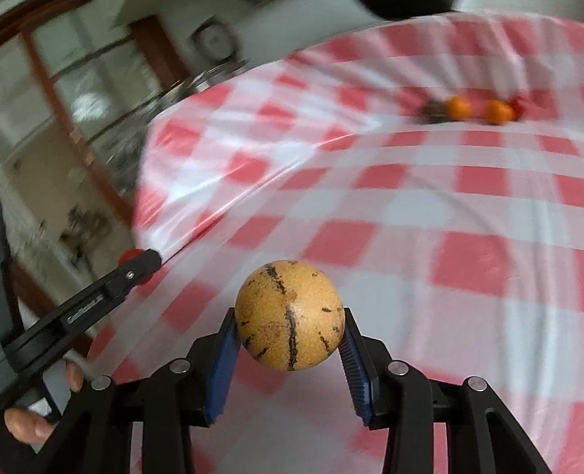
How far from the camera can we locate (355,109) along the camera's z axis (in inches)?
16.57

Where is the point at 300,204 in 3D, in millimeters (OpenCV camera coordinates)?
(9, -37, 308)

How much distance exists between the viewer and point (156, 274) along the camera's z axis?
32.0 centimetres

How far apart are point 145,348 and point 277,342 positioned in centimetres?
19.9

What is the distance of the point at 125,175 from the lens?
1.33 meters

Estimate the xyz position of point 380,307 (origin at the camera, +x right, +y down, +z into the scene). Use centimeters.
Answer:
(5.6, 4.4, 16.1)

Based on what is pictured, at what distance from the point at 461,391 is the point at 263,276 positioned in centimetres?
8.2

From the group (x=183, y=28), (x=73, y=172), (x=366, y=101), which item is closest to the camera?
(x=366, y=101)

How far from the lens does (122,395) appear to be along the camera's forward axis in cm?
6.2

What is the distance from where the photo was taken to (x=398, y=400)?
62 mm

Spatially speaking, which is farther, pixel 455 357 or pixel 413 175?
pixel 413 175

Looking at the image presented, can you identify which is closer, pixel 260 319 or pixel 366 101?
pixel 260 319

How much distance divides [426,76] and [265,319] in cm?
43.5

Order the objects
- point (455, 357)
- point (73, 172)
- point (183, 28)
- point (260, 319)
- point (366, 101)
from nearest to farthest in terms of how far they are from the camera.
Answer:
point (260, 319) → point (455, 357) → point (366, 101) → point (183, 28) → point (73, 172)

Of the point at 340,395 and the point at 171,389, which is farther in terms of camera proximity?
the point at 340,395

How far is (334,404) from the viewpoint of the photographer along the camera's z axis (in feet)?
0.41

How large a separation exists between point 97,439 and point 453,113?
1.522 ft

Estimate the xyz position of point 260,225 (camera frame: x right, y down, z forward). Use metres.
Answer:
(-0.035, -0.013, 0.306)

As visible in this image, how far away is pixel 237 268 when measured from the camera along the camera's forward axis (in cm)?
25.9

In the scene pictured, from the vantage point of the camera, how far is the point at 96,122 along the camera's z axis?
1.14m

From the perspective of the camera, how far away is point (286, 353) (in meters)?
0.09

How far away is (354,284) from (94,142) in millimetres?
1595

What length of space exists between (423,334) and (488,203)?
0.445 feet
